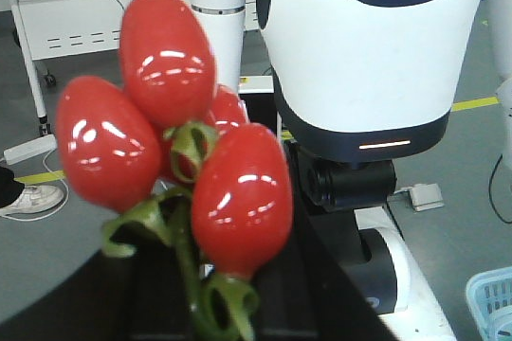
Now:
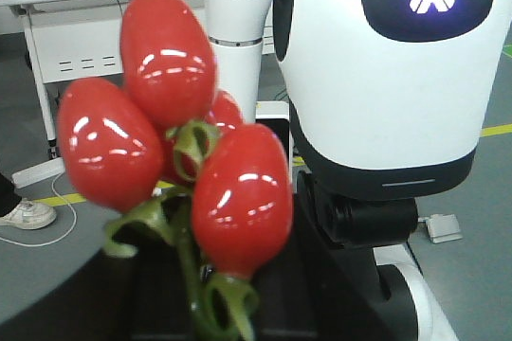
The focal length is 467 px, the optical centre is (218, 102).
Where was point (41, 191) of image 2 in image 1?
[32, 168]
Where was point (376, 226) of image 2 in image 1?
[356, 189]
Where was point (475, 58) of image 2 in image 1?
[448, 22]
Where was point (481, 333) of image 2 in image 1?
[460, 295]
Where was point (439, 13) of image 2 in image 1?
out of view
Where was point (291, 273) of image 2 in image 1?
on the gripper
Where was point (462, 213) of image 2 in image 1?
[444, 182]
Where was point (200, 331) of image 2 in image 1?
on the gripper
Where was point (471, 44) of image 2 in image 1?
[444, 8]
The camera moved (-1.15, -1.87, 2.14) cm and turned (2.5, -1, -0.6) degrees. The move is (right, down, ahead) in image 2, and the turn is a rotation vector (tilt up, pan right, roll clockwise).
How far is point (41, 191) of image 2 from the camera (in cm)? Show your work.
Match in image 1: (32, 168)
Lens distortion: small
With the camera's turn undone = (32, 168) rotated by (-2.5, 1, 0.6) degrees = (39, 186)
Disparity in y = 186 − 191 = -5 px, too small to triangulate
Depth by eye ≈ 205.3 cm
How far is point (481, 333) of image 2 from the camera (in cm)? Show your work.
Match in image 1: (460, 295)
Lens distortion: small
With the camera's turn undone = (460, 295) rotated by (-2.5, 1, 0.6) degrees = (473, 324)
Disparity in y = 324 − 333 = -9 px, too small to triangulate
Depth by eye ≈ 138.7 cm
